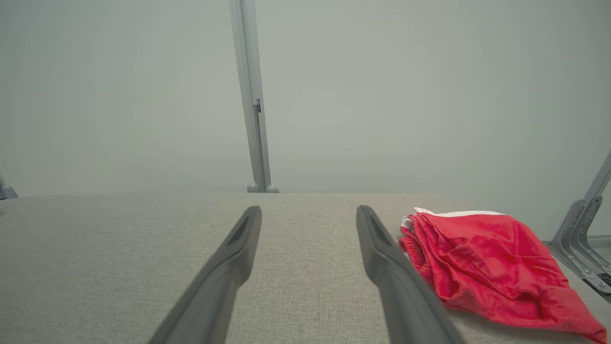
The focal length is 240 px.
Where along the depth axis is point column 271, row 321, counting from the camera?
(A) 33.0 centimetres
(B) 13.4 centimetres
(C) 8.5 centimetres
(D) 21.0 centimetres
(D)
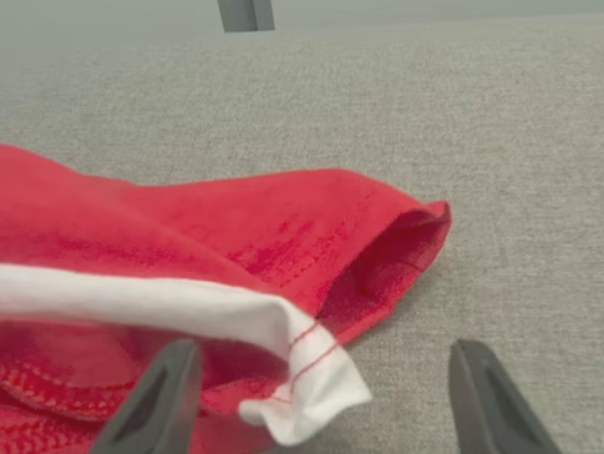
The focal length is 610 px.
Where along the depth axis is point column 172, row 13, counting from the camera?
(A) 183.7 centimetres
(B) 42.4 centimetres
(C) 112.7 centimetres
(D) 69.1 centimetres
(D)
